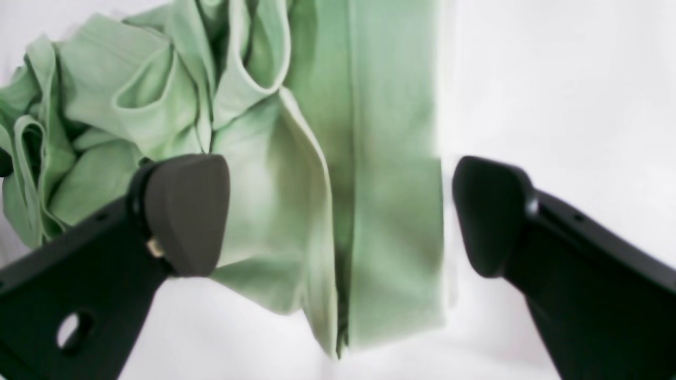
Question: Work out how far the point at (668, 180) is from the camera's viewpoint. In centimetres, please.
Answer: I'd estimate 9.4 cm.

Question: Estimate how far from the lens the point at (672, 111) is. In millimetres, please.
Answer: Around 92 mm.

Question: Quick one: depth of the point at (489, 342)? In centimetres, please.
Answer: 12.3 cm.

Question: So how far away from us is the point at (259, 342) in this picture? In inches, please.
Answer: 7.6 in.

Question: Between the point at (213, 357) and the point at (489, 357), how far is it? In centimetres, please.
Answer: Just about 18.7 cm.

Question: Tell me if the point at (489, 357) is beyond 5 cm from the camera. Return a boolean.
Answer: True

